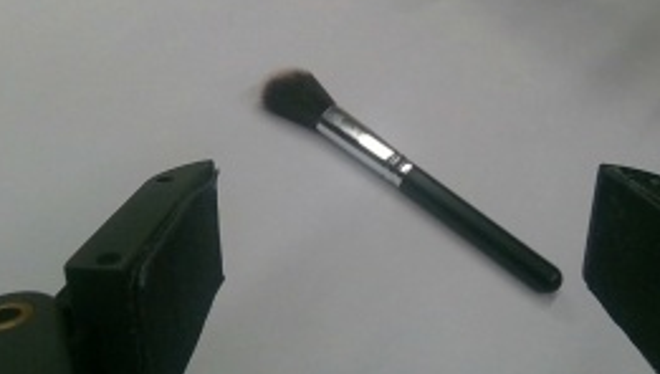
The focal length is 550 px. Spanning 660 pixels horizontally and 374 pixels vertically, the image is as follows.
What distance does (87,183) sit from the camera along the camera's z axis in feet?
0.718

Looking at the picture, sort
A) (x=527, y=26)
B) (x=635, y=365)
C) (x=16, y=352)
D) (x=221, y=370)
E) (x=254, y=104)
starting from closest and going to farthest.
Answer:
1. (x=16, y=352)
2. (x=221, y=370)
3. (x=635, y=365)
4. (x=254, y=104)
5. (x=527, y=26)

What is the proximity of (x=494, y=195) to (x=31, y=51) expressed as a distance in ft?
0.729

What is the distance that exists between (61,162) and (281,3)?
148 millimetres

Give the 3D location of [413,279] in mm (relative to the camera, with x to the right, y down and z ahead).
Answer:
(33, 36, 213)

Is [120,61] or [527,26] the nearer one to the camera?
[120,61]

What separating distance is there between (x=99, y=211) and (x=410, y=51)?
0.582ft

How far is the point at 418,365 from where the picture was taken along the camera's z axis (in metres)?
0.193

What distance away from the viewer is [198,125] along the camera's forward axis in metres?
0.245

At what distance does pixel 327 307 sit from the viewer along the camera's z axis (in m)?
0.202

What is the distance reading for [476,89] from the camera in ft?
0.938

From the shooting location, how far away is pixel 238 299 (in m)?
0.199

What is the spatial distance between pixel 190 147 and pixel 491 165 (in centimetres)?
13.7

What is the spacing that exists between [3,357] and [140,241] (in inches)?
0.81

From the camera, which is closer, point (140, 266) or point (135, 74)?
point (140, 266)

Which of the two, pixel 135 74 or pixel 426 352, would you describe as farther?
pixel 135 74

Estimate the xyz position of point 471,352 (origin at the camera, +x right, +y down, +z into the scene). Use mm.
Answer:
(52, 61, 199)

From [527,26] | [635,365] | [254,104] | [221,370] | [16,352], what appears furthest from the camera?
[527,26]

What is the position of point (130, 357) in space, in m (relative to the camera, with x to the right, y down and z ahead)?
(-0.026, 0.022, 0.072)

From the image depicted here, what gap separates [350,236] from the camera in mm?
221

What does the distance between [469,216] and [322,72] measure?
0.352 feet

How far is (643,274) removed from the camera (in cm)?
8.3

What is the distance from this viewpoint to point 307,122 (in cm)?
24.8
